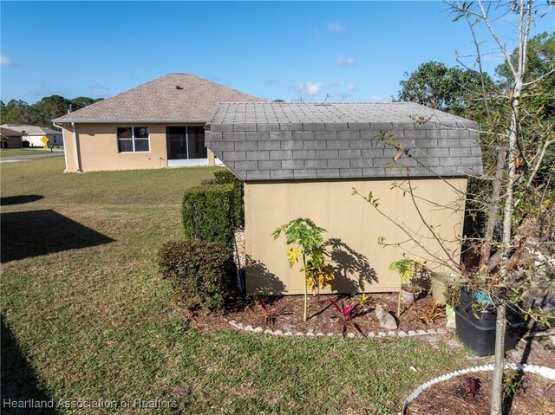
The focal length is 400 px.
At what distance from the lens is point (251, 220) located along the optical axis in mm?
5891

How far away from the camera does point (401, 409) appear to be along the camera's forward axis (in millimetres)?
3721

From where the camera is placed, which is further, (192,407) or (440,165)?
(440,165)

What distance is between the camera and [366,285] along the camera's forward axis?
6262 millimetres

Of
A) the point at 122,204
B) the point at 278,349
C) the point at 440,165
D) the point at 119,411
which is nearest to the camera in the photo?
the point at 119,411

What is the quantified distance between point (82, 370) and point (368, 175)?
440 centimetres

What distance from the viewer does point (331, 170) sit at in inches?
229

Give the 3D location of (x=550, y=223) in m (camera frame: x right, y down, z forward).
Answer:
(2.00, 0.12, 2.92)

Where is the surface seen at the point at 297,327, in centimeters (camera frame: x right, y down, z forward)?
(26, 161, 530)

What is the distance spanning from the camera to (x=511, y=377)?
344cm

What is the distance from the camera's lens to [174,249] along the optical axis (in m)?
5.61

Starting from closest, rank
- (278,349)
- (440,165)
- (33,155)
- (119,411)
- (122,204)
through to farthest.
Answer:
(119,411) < (278,349) < (440,165) < (122,204) < (33,155)

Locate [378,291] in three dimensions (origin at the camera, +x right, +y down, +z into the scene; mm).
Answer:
(1604, 1336, 6316)

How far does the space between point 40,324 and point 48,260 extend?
3.03 metres

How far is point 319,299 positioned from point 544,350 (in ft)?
9.50

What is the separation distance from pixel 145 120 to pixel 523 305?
2100 centimetres

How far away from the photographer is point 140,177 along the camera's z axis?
67.6ft

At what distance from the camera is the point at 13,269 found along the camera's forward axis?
24.6 ft

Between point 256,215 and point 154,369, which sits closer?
point 154,369

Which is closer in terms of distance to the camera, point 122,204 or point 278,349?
point 278,349

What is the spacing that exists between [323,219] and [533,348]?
3073 mm

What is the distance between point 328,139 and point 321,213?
1.11 metres

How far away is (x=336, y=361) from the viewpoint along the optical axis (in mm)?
4512
